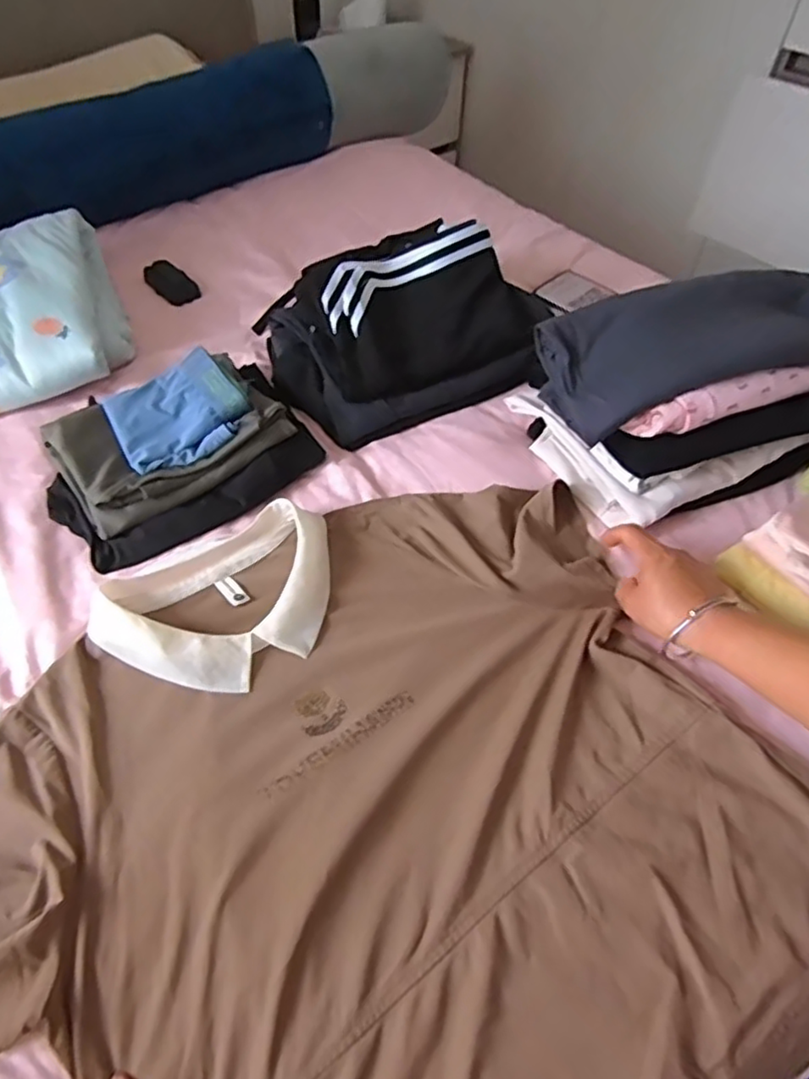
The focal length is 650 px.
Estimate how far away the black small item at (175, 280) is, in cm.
102.8
